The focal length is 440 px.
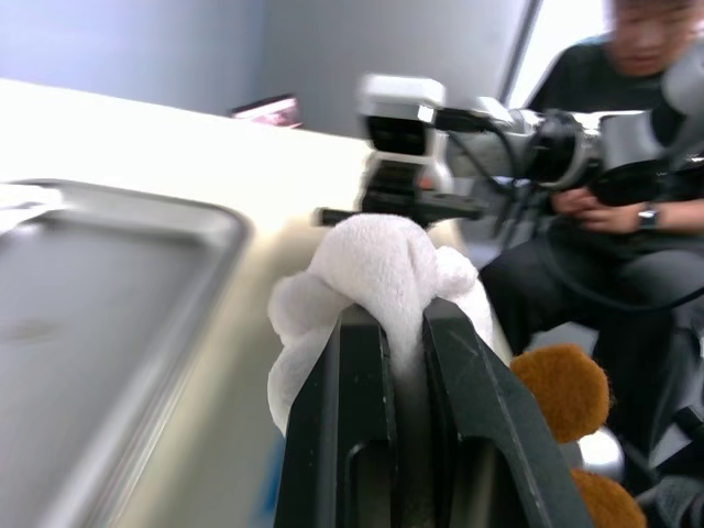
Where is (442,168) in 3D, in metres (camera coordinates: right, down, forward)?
(0.060, -0.064, 0.286)

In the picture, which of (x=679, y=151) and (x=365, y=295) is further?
(x=679, y=151)

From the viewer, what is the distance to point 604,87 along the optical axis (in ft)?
3.19

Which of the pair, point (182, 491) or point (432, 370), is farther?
point (182, 491)

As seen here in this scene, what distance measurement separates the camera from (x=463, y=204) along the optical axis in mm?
272

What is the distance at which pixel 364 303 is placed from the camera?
0.08 m

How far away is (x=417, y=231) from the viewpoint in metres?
0.10

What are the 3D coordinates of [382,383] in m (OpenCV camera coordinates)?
(0.004, 0.017, 0.063)

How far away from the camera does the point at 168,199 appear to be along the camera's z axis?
36.2 centimetres

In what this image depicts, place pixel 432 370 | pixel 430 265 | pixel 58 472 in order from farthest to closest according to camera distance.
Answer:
pixel 58 472 → pixel 430 265 → pixel 432 370

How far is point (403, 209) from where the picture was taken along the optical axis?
10.81 inches

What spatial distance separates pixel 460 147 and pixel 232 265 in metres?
0.20

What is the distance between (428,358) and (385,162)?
0.740 ft

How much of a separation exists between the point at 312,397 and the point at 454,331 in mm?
26

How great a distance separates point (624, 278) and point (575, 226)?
153 mm

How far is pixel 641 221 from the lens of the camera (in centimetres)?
95.8

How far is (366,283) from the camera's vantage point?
3.28 inches

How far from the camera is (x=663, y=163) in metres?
0.32

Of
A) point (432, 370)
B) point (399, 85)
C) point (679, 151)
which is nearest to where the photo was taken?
point (432, 370)

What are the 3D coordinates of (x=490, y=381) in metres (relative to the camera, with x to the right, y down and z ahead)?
(0.021, 0.017, 0.064)

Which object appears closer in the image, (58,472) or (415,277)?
(415,277)

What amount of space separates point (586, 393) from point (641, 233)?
1.07 metres
